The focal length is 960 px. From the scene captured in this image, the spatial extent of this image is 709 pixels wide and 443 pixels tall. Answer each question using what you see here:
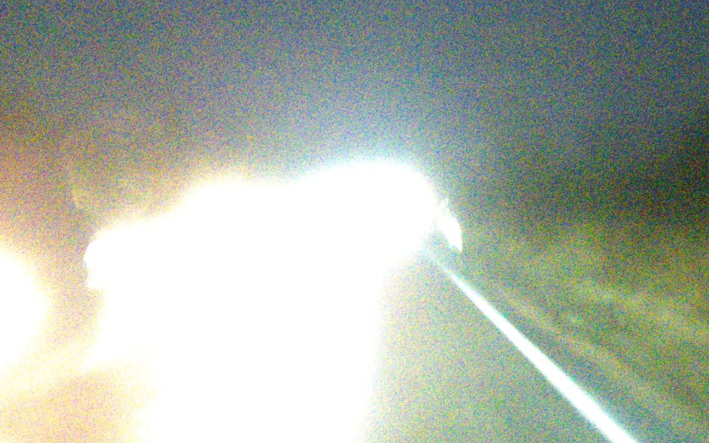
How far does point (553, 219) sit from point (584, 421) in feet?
79.5

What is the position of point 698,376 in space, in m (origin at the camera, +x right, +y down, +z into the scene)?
(3.27, 1.41, 8.99)

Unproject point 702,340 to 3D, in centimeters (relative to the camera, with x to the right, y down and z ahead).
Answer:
(460, 151, 1248)

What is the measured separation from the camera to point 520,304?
15.4m

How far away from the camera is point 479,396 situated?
7.71 metres

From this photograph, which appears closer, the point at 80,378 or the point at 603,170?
the point at 80,378

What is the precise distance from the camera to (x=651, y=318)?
1522 centimetres

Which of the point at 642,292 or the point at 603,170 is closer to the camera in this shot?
the point at 642,292

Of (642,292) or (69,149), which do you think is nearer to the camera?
(642,292)

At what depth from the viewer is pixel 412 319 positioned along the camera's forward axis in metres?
13.0

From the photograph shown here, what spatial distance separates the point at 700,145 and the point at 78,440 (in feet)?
40.8

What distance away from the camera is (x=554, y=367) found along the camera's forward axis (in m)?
9.20

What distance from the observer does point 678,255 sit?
16.8 m

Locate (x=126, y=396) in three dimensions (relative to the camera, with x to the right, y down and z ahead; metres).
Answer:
(-1.79, 1.31, 7.68)

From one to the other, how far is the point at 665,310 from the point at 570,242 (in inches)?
460

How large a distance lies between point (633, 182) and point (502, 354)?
11932 millimetres

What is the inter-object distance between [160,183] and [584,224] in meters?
18.8

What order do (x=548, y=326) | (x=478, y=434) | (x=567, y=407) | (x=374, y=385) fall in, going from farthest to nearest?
(x=548, y=326) → (x=374, y=385) → (x=567, y=407) → (x=478, y=434)

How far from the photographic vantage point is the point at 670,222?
17181 millimetres

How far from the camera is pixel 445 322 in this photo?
12.8m

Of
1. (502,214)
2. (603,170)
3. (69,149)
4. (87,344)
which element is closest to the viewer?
(87,344)

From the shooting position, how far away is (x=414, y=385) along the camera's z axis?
8017 mm

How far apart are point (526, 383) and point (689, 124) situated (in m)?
9.35
